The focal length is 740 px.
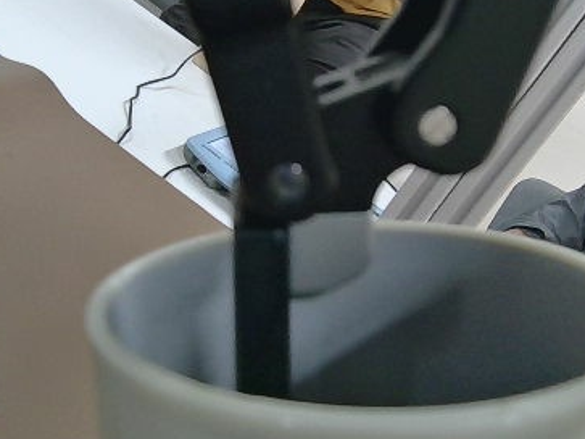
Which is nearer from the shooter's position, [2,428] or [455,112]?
[455,112]

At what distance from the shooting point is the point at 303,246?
0.344ft

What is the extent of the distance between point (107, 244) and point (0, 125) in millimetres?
141

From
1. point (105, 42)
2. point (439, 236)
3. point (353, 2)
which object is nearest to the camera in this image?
point (439, 236)

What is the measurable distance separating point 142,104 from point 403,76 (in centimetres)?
94.9

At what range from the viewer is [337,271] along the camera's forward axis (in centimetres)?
10.7

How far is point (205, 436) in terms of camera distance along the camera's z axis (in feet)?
0.306

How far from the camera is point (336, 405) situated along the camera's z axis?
6.67 inches

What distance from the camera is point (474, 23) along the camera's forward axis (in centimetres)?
9.8

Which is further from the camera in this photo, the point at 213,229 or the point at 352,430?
the point at 213,229

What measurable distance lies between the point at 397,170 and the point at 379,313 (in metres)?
0.063

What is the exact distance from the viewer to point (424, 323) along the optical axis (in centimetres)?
16.1

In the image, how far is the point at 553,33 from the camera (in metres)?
0.495

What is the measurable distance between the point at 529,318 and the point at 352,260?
2.27 inches

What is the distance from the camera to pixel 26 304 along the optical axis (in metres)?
0.440

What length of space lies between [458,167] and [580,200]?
137.2 centimetres

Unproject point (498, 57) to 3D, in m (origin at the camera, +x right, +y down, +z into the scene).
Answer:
(0.028, -0.022, 0.100)

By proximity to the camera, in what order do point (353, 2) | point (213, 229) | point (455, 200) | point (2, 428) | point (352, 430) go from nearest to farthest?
point (352, 430) → point (2, 428) → point (455, 200) → point (213, 229) → point (353, 2)

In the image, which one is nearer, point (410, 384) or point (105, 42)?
point (410, 384)

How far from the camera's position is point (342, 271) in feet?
0.350

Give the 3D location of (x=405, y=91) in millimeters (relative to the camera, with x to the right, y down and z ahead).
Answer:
(15, -18, 101)

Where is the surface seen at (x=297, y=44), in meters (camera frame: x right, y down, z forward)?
(0.001, -0.022, 0.091)

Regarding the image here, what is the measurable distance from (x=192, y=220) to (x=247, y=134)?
21.02 inches
